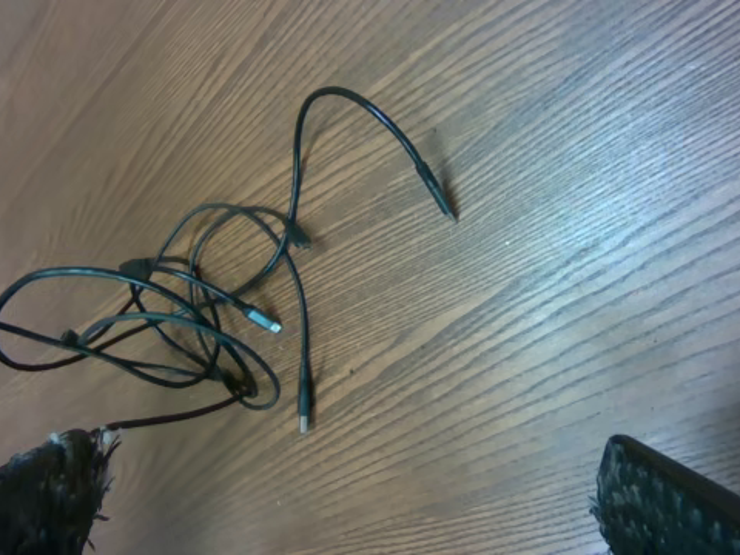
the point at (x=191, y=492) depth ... 46 centimetres
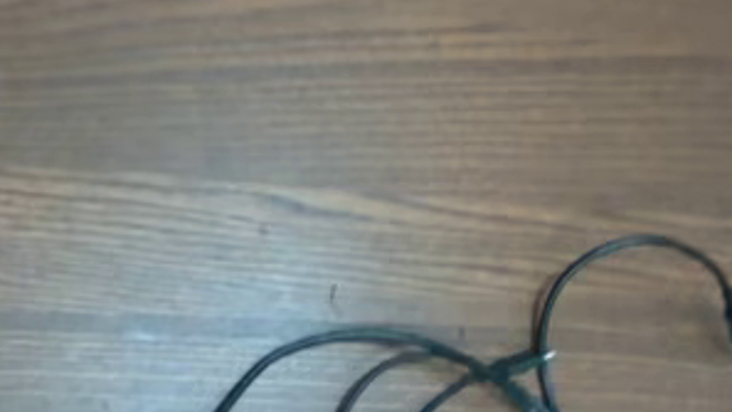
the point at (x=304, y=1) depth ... 47 centimetres
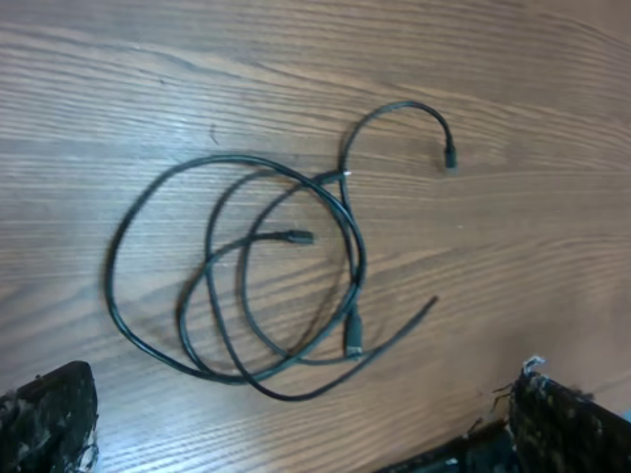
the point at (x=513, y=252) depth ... 50 centimetres
